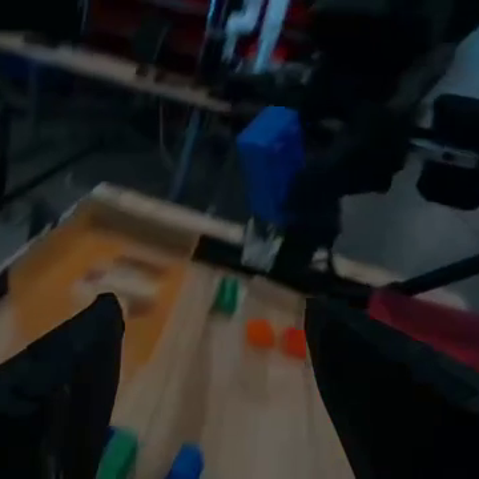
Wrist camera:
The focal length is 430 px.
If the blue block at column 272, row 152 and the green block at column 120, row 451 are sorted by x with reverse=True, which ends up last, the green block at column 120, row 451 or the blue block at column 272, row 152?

the green block

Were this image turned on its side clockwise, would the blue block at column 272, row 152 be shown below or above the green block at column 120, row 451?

below

